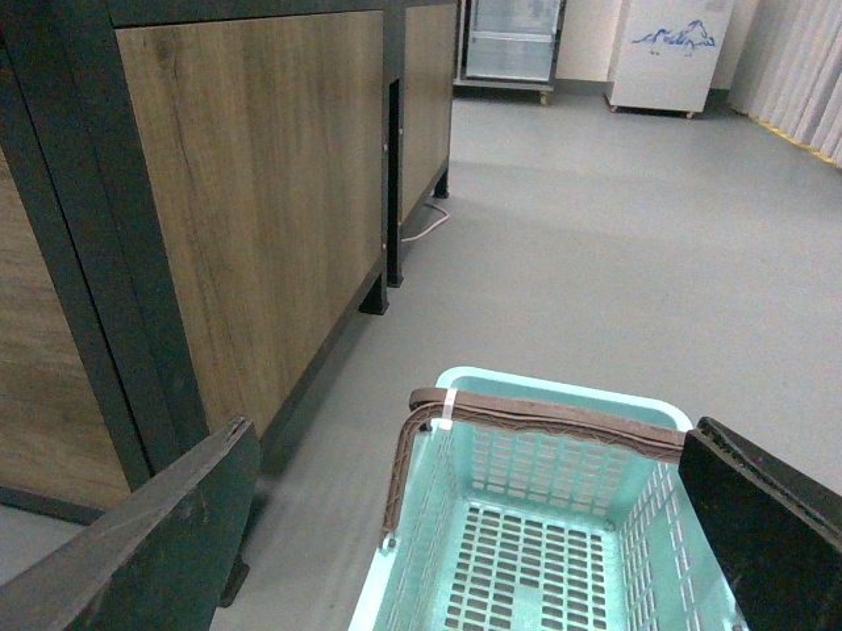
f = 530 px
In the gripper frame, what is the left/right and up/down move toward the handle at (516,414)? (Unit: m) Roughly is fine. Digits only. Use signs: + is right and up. [0.08, -0.24]
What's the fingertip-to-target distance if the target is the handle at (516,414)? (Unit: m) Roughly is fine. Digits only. 0.39
